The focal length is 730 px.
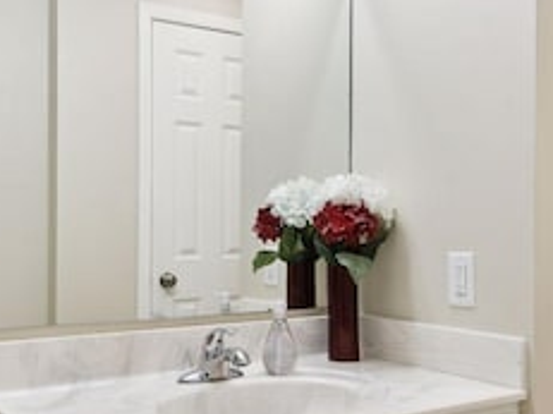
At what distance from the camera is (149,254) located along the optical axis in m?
1.68

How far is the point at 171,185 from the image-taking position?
5.67 ft

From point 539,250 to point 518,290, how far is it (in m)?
0.10

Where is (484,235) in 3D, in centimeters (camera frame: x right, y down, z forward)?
(45, 6, 160)

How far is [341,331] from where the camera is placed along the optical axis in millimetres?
1814

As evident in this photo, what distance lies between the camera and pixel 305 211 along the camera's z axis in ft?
6.00

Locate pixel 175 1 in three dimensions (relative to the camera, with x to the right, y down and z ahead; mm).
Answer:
(-238, -482, 1751)

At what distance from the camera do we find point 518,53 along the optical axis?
1537mm

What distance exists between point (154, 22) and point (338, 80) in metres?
0.53

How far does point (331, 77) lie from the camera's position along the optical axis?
198 centimetres

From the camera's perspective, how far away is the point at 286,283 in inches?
74.6

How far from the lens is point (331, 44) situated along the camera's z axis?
1.98 m

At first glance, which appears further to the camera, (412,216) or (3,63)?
(412,216)

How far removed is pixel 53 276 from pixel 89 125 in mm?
339

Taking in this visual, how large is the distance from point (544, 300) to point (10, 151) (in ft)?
3.74

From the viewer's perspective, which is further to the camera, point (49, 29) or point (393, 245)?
point (393, 245)

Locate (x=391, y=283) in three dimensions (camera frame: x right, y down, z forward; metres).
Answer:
(0.29, 0.20, 1.86)

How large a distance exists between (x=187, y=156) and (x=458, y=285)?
70cm

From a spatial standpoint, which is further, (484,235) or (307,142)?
(307,142)

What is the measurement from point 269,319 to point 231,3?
0.79m

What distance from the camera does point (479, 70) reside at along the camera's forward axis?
5.32 ft
